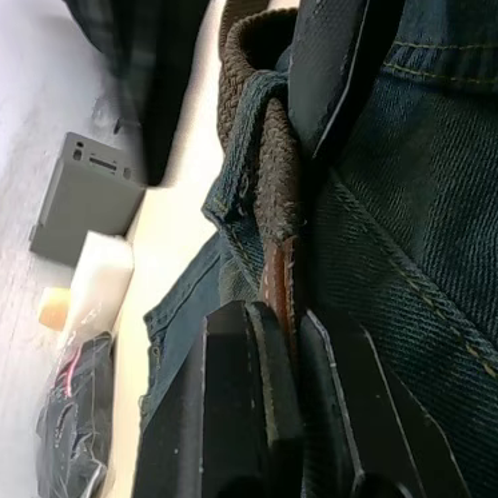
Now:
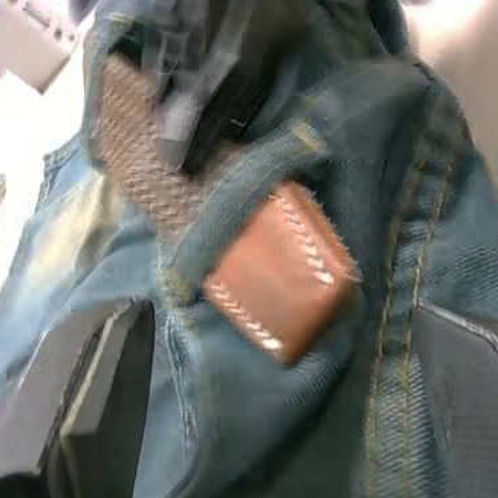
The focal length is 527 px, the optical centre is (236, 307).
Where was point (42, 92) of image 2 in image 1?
[125, 238]
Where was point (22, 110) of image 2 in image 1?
[109, 261]
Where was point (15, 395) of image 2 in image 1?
on the gripper
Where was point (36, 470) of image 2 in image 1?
on the gripper
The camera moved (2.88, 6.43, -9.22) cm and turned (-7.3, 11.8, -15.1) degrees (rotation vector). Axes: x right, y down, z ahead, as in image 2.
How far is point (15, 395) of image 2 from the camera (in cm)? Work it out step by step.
Same point in image 1: it moves with the camera, so can't triangulate
Depth ≈ 6.6 cm
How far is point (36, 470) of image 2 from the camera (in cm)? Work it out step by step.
Same point in image 1: it moves with the camera, so can't triangulate
Depth ≈ 5.7 cm
